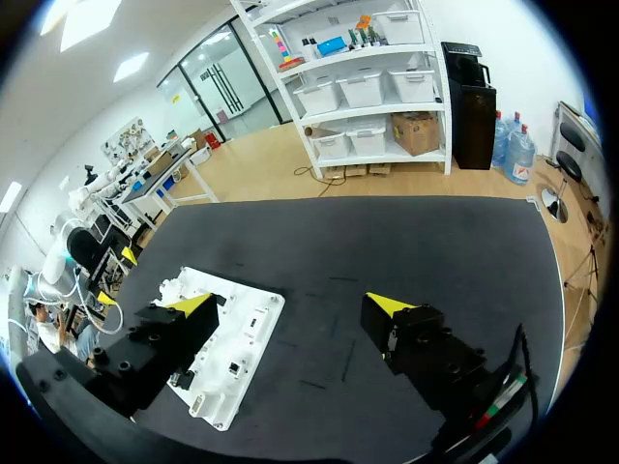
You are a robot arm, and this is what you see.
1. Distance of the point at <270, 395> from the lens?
It's 20 cm away.
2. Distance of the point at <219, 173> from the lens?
It's 266 cm away.
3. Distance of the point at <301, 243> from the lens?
It's 37 cm away.
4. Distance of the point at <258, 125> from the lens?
It's 315 cm away.
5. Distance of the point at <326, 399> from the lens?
It's 18 cm away.
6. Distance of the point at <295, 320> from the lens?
It's 27 cm away.
